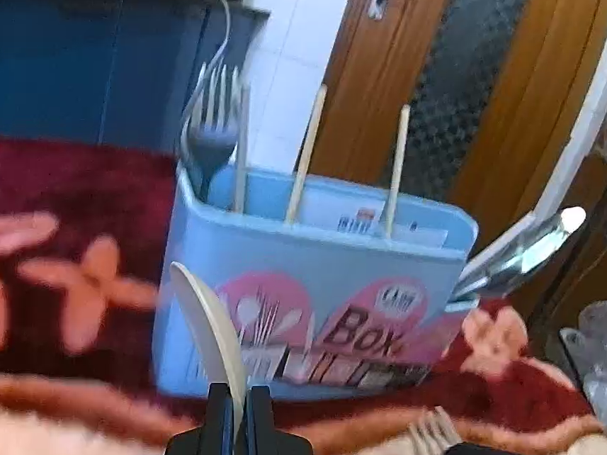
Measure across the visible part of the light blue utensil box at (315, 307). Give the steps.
Real span ≈ 12.6 cm
Edge pixels: (304, 398), (332, 179)
Span in the image = √((332 - 304)² + (398 - 179)²) = 221 px
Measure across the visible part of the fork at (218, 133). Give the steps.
Real span ≈ 2.8 cm
Edge pixels: (183, 124), (238, 138)
Span in the image = √((238 - 183)² + (138 - 124)²) = 57 px
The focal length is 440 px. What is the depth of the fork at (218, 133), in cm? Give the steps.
Distance from the camera = focal length × real span / span in the image = 440 × 2.8 / 57 = 21.6 cm
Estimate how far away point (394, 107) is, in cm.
128.6
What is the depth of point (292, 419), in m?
0.23
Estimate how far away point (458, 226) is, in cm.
27.0
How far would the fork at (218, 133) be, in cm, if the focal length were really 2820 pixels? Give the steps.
Distance from the camera = focal length × real span / span in the image = 2820 × 2.8 / 57 = 138.5 cm
